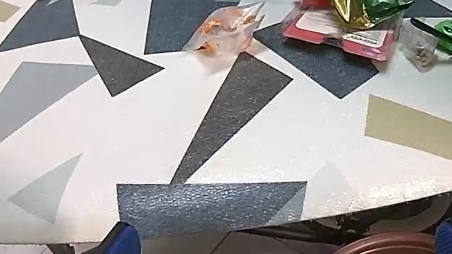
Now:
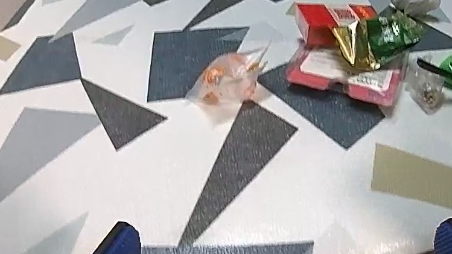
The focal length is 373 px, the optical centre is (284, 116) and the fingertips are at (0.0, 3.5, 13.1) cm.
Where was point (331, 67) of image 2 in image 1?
[325, 25]
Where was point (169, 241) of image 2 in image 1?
[162, 178]
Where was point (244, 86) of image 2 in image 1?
[241, 40]
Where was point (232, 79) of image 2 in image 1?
[229, 33]
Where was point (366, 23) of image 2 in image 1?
out of view
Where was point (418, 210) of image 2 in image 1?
[411, 157]
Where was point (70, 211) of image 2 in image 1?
[64, 153]
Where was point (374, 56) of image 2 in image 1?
[368, 16]
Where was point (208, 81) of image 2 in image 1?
[205, 31]
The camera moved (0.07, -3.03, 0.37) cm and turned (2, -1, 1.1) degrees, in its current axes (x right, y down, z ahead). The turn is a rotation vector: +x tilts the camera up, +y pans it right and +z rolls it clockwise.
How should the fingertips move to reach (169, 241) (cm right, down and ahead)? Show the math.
In image 1: (162, 178)
Lens distortion: too large to triangulate
Depth by eye ≈ 22.0 cm
Right of the camera ≈ -7.3 cm
Down from the camera ≈ 7.9 cm
Offset = (right, down, depth) − fingertips = (-7.3, 7.9, 22.0) − (0.0, 3.5, 13.1) = (-7.3, 4.4, 8.9) cm
Between the fingers? no
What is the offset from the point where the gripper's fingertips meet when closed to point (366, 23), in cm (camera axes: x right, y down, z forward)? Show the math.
In image 1: out of view, so can't triangulate
Depth by eye ≈ 35.4 cm
Right of the camera ≈ 8.1 cm
Down from the camera ≈ -9.2 cm
Offset = (right, down, depth) − fingertips = (8.1, -9.2, 35.4) − (0.0, 3.5, 13.1) = (8.1, -12.7, 22.3) cm
Between the fingers? no
